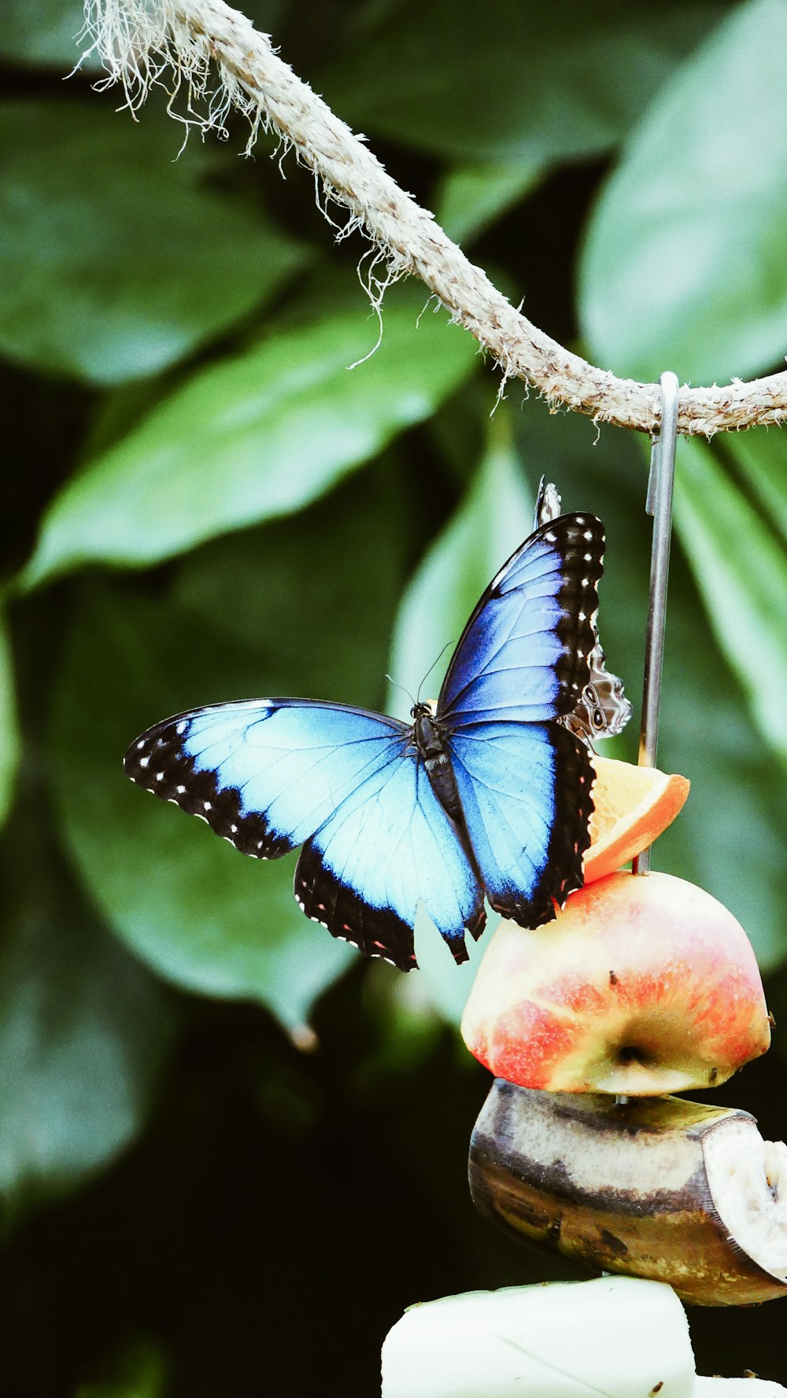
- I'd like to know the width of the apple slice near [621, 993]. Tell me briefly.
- I'd put it at 0.066 m.
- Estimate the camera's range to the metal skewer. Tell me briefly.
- The camera is 0.444 m from the metal skewer.
